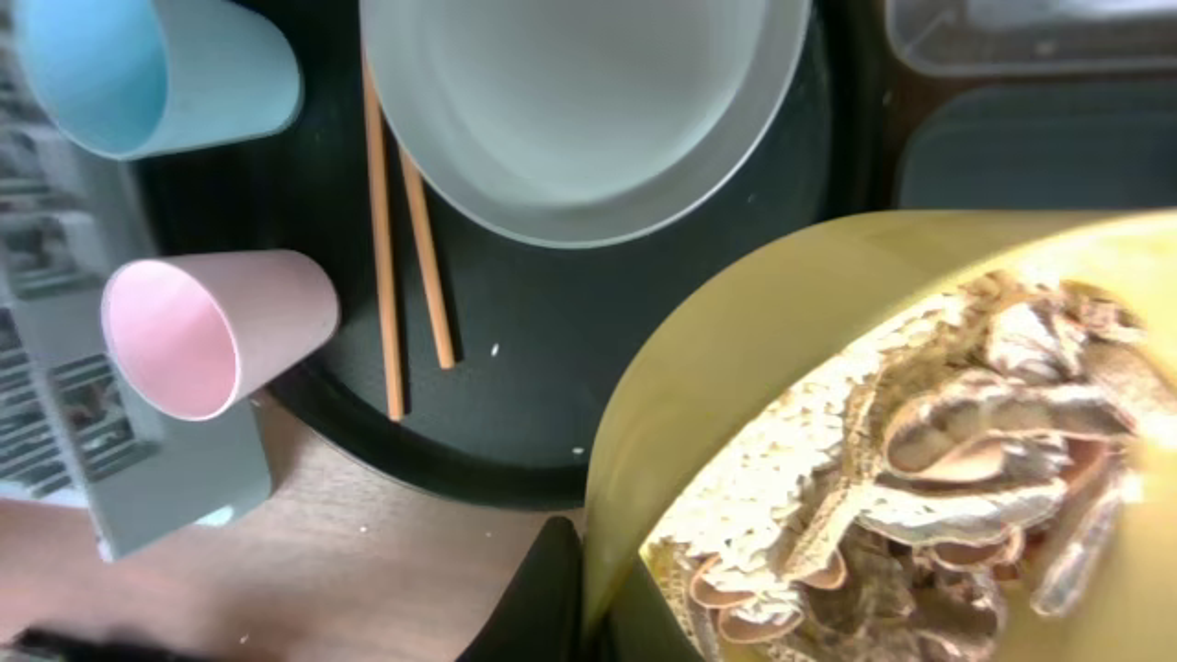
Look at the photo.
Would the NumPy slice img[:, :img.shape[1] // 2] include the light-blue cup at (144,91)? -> yes
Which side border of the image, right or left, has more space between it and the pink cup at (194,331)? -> right
